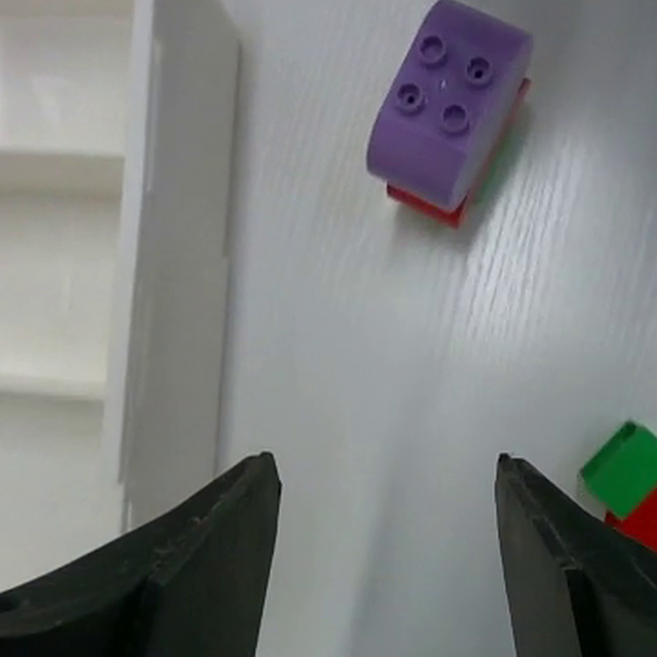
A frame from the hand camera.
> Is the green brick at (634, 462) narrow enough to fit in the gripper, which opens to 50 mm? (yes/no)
yes
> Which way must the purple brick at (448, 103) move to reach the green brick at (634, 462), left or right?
right
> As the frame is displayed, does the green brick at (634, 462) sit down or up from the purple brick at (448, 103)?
down
